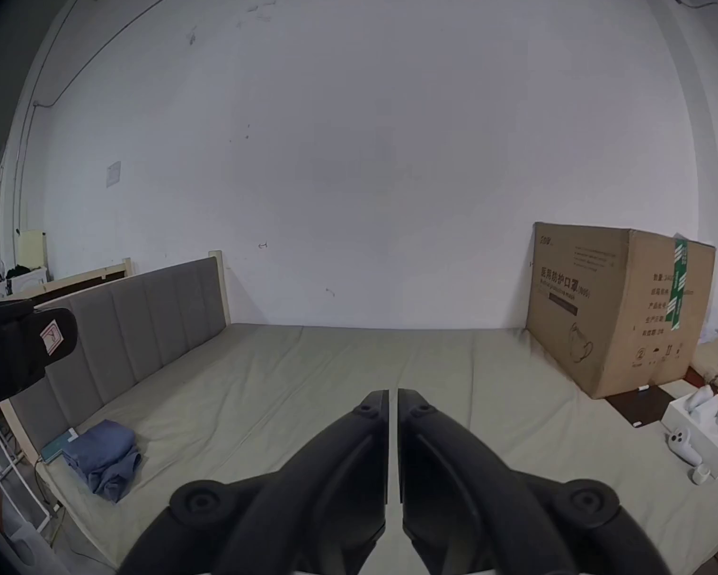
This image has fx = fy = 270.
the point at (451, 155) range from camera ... 0.997 metres
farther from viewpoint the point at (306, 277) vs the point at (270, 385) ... the point at (306, 277)
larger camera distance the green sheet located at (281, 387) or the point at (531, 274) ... the point at (531, 274)
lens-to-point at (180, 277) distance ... 0.989 metres
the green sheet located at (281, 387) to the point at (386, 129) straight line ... 1.068 metres
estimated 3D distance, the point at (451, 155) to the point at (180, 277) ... 1.250 metres
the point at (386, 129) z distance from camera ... 1.019 metres
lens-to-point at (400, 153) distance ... 1.035 metres
